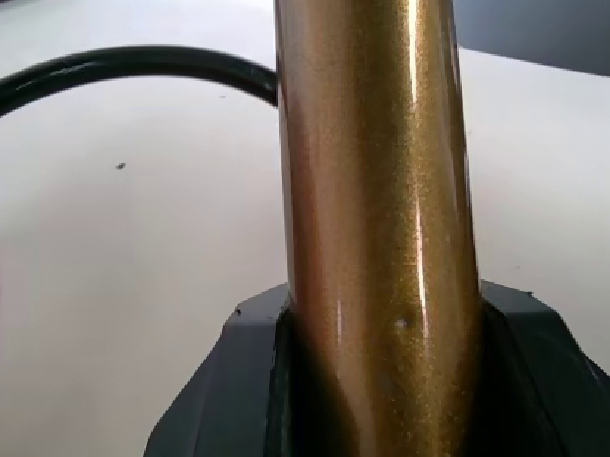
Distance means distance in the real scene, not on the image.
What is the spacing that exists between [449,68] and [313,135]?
21mm

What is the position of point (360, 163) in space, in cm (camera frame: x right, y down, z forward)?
(0.7, -0.8, 7.2)

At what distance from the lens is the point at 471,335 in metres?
0.070

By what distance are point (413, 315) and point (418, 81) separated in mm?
29

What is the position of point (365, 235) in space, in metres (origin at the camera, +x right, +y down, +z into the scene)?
(0.007, 0.001, 0.070)

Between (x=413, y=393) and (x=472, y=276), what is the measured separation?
17mm

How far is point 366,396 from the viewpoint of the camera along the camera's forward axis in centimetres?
6.8

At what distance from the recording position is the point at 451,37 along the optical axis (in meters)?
0.081

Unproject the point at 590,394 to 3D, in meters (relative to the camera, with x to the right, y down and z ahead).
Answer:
(0.030, 0.018, 0.060)

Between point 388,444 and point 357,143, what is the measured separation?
3.6 cm

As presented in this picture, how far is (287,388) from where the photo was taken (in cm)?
6.5

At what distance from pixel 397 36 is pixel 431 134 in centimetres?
1.3

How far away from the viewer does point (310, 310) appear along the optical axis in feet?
0.241

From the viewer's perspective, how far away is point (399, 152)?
71mm

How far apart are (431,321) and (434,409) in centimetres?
1.0

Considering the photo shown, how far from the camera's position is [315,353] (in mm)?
72

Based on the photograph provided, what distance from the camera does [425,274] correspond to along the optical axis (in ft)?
0.227

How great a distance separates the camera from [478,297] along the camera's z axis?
0.240 feet
